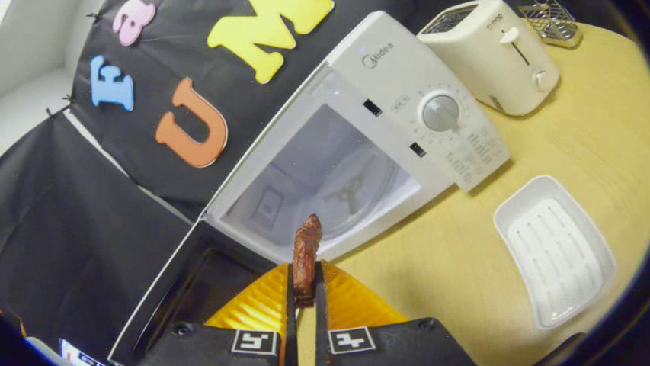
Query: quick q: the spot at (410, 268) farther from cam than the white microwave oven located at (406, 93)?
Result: yep
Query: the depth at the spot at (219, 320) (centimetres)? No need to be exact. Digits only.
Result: 8
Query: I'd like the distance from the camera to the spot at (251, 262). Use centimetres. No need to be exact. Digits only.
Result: 36
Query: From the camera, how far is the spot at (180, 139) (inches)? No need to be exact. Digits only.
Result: 30
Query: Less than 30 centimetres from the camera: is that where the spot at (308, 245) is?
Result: yep
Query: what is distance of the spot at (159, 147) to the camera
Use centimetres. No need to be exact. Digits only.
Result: 77
